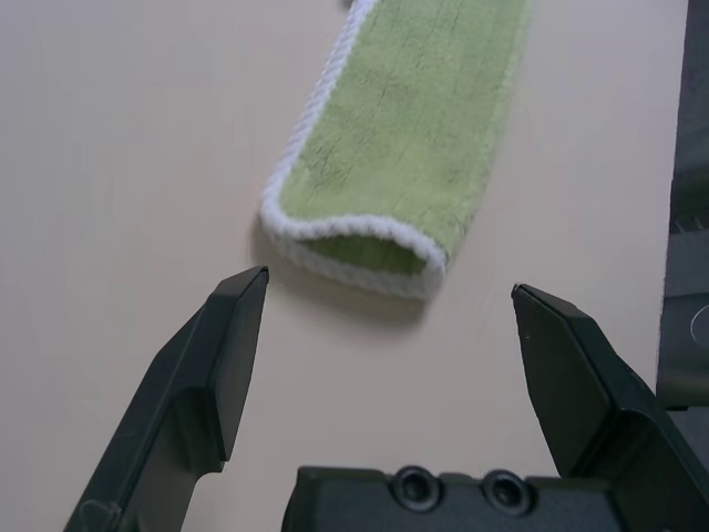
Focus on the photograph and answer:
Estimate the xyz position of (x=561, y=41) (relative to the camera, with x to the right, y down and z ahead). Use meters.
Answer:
(0.128, -0.142, 0.270)

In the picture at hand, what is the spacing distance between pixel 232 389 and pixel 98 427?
0.416 feet

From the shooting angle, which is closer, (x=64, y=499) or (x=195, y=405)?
(x=195, y=405)

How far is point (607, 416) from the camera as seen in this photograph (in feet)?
0.255

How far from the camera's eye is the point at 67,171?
23.2cm

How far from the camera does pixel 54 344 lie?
19.5cm

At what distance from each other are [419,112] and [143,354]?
0.598ft

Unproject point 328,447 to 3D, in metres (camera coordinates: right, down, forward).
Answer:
(-0.011, 0.073, 0.180)

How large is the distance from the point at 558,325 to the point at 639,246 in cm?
15.8

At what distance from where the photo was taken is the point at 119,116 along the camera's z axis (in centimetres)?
24.7

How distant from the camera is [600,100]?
10.06 inches

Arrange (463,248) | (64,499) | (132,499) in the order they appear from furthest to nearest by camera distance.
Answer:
(463,248) → (64,499) → (132,499)

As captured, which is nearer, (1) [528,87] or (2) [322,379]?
(2) [322,379]

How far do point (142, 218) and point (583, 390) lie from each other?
0.211 metres

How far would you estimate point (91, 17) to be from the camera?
27.3cm

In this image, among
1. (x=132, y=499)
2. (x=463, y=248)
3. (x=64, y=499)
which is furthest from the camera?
(x=463, y=248)

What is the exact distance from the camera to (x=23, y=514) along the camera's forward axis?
167 mm

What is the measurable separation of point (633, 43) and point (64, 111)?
34.3 centimetres

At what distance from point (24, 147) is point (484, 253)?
0.253m

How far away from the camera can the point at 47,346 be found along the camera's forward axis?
0.637ft

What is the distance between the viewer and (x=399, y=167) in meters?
0.213

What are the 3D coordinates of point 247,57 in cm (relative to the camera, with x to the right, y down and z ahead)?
(-6.6, -13.1, 26.7)

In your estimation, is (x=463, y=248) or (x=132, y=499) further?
(x=463, y=248)
